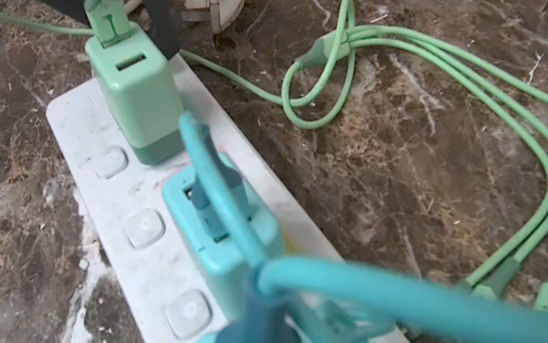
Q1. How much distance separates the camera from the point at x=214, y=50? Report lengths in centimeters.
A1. About 29.7 cm from the camera.

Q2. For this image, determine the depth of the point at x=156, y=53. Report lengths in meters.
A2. 0.182 m from the camera.

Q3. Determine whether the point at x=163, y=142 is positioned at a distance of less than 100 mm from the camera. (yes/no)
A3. no

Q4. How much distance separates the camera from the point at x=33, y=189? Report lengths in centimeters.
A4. The depth is 25.1 cm.

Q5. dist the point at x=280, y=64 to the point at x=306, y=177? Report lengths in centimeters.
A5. About 8.1 cm apart.

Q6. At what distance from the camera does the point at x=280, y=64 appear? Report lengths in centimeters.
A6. 28.3 cm.

